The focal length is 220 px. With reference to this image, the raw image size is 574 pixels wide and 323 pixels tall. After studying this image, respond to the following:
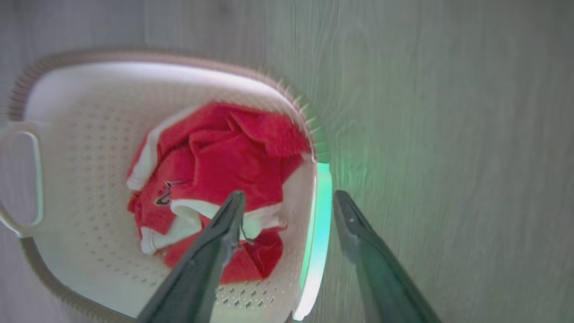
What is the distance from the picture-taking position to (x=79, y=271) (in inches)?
9.15

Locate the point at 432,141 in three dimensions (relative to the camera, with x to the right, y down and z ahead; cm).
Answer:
(18.0, -2.3, 26.7)

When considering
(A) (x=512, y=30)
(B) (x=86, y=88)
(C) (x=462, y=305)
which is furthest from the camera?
(C) (x=462, y=305)

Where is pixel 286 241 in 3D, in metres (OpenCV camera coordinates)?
(0.001, 0.102, 0.277)

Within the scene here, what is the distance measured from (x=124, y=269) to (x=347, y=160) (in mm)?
300

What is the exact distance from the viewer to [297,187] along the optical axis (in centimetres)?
27.6

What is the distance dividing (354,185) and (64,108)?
330 millimetres

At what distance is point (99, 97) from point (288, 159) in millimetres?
213

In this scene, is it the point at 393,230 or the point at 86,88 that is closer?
the point at 86,88

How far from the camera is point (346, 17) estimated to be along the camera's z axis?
0.272 m

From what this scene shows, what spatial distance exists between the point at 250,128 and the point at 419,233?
24.6 centimetres

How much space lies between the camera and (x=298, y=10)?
0.927ft

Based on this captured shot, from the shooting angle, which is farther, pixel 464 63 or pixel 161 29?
pixel 161 29

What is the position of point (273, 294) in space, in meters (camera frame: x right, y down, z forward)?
(-0.012, 0.136, 0.221)

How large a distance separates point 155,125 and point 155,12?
0.185m

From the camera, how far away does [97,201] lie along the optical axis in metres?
0.268

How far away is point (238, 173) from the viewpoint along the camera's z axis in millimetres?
246

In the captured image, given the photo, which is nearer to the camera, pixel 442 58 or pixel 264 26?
pixel 442 58

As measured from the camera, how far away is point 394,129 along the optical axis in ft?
0.898

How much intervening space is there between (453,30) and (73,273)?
1.675 feet

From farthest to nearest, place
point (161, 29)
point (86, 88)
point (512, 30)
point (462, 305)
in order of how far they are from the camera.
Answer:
1. point (161, 29)
2. point (462, 305)
3. point (512, 30)
4. point (86, 88)

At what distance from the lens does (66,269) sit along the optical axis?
8.95 inches

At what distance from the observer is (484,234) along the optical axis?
0.262 m
